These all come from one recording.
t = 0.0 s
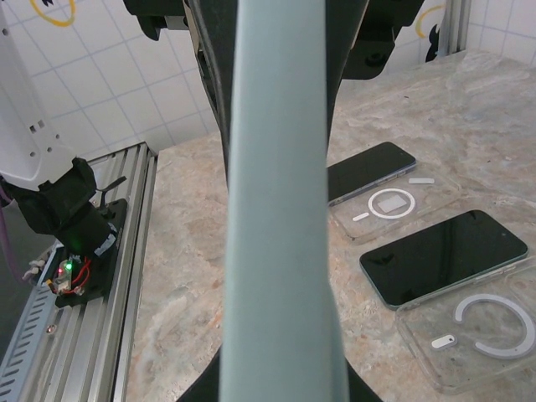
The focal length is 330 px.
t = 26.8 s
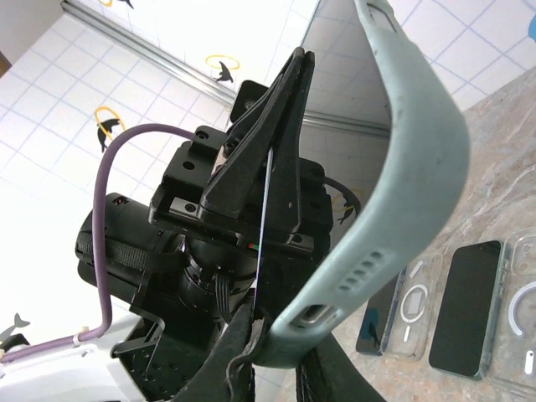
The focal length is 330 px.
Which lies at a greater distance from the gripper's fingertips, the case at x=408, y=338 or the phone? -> the case
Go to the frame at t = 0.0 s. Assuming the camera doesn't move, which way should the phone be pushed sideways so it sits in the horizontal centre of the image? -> left
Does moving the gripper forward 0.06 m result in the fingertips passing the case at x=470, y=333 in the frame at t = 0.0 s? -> no
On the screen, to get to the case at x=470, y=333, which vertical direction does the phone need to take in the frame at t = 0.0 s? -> down
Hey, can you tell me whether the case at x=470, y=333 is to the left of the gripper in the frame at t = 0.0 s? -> no
